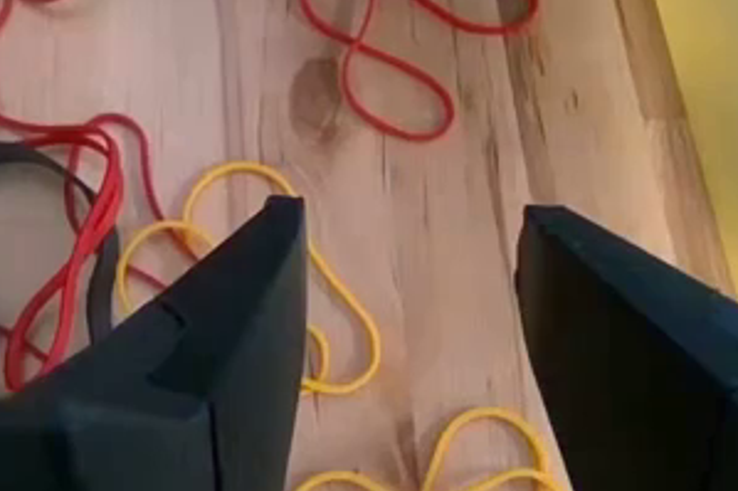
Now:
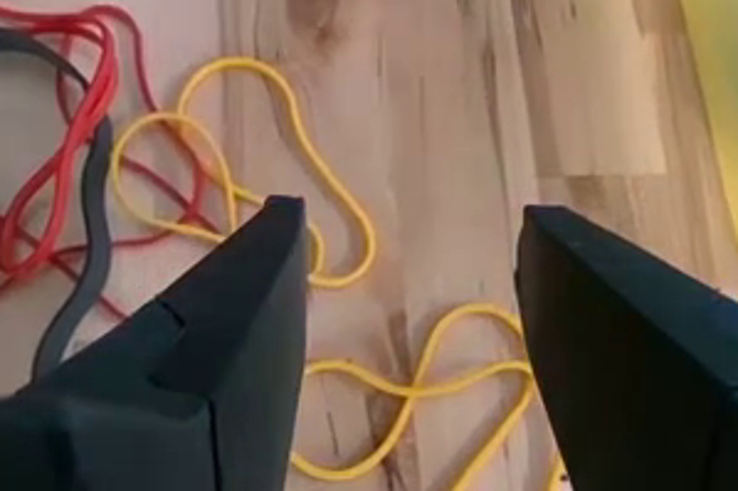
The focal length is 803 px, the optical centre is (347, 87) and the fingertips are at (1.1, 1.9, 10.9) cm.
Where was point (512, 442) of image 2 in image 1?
out of view
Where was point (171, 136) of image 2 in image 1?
[177, 244]
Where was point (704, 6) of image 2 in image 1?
[704, 92]
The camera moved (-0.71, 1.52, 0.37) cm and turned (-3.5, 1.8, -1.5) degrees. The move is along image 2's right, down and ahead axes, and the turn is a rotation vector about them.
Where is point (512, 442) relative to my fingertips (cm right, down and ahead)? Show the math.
Same point in image 1: out of view, so can't triangulate
Depth ≈ 20.8 cm
Right of the camera = (x - centre x) × depth / focal length = (512 - 347) × 20.8 / 803 = 4.3 cm
Down from the camera = (y - centre y) × depth / focal length = (442 - 87) × 20.8 / 803 = 9.2 cm
Offset = (right, down, depth) - fingertips = (4.3, 9.2, 20.8) - (1.1, 1.9, 10.9) = (3.2, 7.3, 9.9) cm
Between the fingers? no
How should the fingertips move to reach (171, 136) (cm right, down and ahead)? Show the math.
Same point in image 1: (177, 244)
Lens distortion: small
With the camera's turn undone = (177, 244) rotated by (3.5, -1.8, 1.5) degrees = (149, 190)
Parallax in y = 190 - 136 = 54 px
Pixels from centre = 190 - 87 = 103 px
Depth = (focal length × move down - pixels from centre × move ahead) / parallax = (803 × 1.52 - 103 × 0.37) / 54 = (1220.56 - 38.11) / 54 = 1182.45 / 54 = 21.9 cm
Right of the camera = (x - centre x) × depth / focal length = (171 - 347) × 21.9 / 803 = -4.8 cm
Down from the camera = (y - centre y) × depth / focal length = (136 - 87) × 21.9 / 803 = 1.3 cm
Offset = (right, down, depth) - fingertips = (-4.8, 1.3, 21.9) - (1.1, 1.9, 10.9) = (-5.9, -0.6, 11.0) cm
Between the fingers? no
